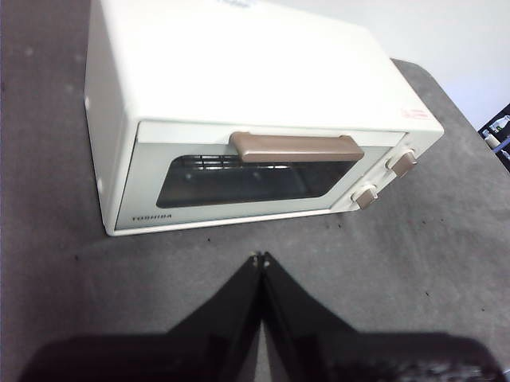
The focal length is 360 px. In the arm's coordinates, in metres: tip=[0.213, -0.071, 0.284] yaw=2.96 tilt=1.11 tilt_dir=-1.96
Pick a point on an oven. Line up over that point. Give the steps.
Oven: pixel (263, 118)
Spot straight below the gripper: below the image
Error right in the image ~ 0.029 m
Error up in the image ~ 0.183 m
Image right, in the arm's axes = (cos(yaw), sin(yaw)) = (cos(2.96), sin(2.96)) = (-0.984, 0.181)
Image up, in the arm's axes = (-sin(yaw), cos(yaw)) = (-0.181, -0.984)
Move = error right * image right + error up * image up = 0.029 * (-0.984, 0.181) + 0.183 * (-0.181, -0.984) = (-0.062, -0.175) m
Target = tip + move = (0.213, -0.071) + (-0.062, -0.175) = (0.151, -0.246) m
Distance to move = sqrt((-0.062)**2 + (-0.175)**2) = 0.186 m
Already lined up (within 0.02 m)? 0.186 >= 0.02, so no
